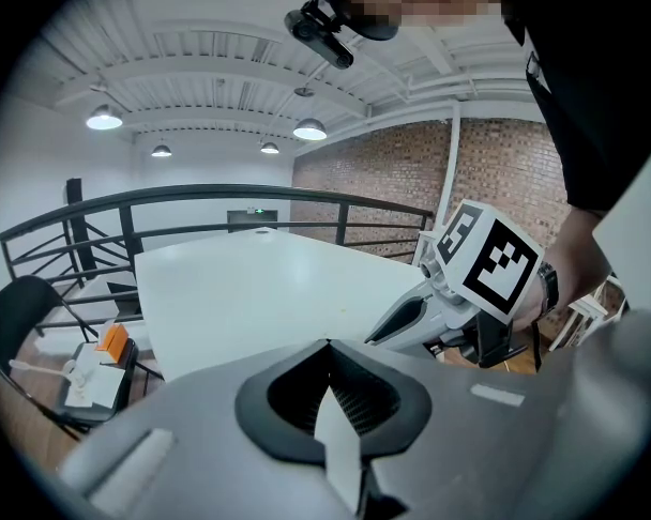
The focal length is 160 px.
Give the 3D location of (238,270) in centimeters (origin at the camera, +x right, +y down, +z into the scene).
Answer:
(-21.5, 2.5, 37.2)

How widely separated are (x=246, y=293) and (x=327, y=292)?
160mm

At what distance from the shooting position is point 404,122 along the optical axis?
203.7 centimetres

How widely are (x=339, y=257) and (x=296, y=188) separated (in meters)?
0.67

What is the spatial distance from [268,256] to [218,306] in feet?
0.82

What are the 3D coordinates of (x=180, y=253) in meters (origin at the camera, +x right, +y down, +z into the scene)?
(-0.461, -0.023, 0.416)

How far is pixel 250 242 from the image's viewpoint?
0.58 meters

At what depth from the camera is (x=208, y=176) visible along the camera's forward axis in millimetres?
4020

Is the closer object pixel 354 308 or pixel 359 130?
pixel 354 308

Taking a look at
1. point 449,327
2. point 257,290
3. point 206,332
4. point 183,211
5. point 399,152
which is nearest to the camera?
point 449,327

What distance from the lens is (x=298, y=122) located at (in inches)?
143.96

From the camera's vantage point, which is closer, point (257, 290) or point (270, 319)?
point (270, 319)

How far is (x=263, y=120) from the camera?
3127 millimetres

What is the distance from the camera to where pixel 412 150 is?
206.6cm

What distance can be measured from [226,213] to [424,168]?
5.40 meters

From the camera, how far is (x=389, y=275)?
443 millimetres

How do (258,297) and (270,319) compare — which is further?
(258,297)

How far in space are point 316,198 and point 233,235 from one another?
63.0 cm

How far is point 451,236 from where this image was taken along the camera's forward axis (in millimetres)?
120

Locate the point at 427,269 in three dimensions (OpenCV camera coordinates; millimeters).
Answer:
(103, 9, 146)

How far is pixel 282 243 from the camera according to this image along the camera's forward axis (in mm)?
609

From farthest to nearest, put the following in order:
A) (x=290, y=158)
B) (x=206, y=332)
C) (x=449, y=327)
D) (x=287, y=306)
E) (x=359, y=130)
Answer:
(x=290, y=158)
(x=359, y=130)
(x=287, y=306)
(x=206, y=332)
(x=449, y=327)

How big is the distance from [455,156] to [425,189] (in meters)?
0.64
